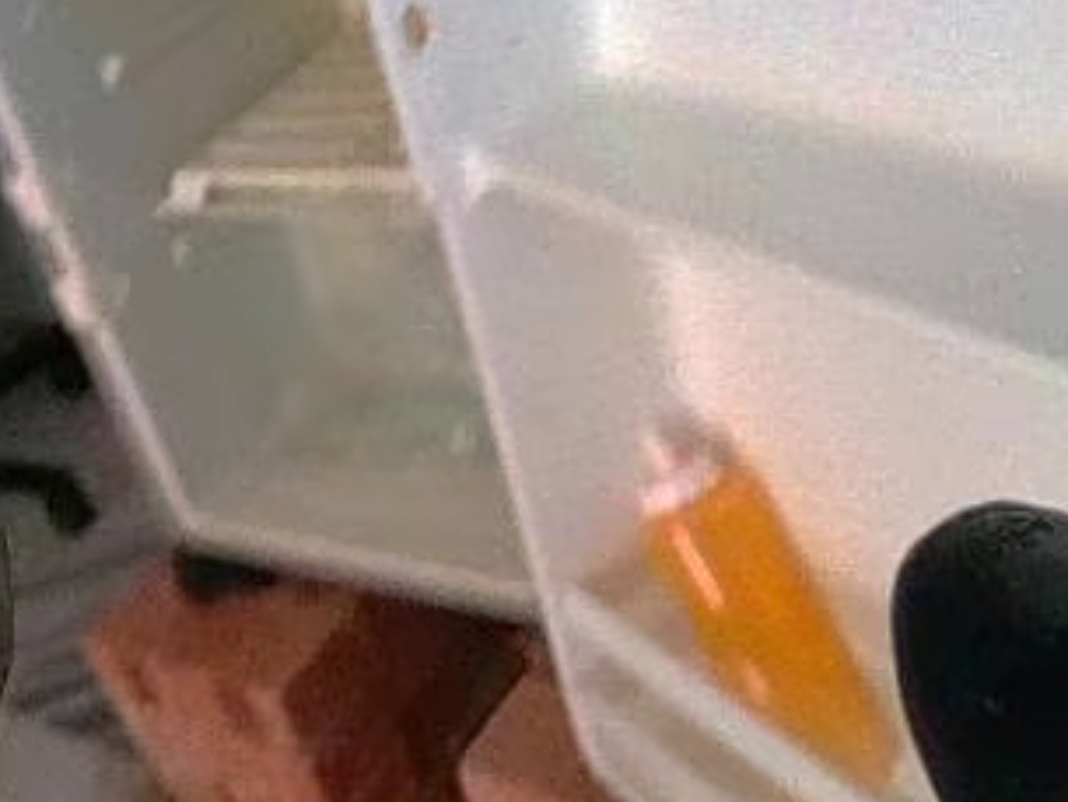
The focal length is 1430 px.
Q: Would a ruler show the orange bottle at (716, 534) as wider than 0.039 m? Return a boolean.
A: True
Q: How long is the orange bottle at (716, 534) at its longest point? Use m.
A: I'd put the orange bottle at (716, 534) at 0.163 m.
